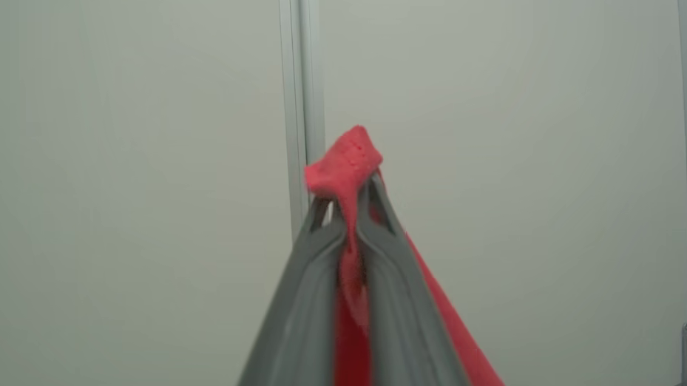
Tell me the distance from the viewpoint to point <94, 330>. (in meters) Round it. 0.53
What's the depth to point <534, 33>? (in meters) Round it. 0.69
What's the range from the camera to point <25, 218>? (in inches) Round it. 19
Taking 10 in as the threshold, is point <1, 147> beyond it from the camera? yes
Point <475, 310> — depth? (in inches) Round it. 30
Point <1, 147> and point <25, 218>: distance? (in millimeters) 98
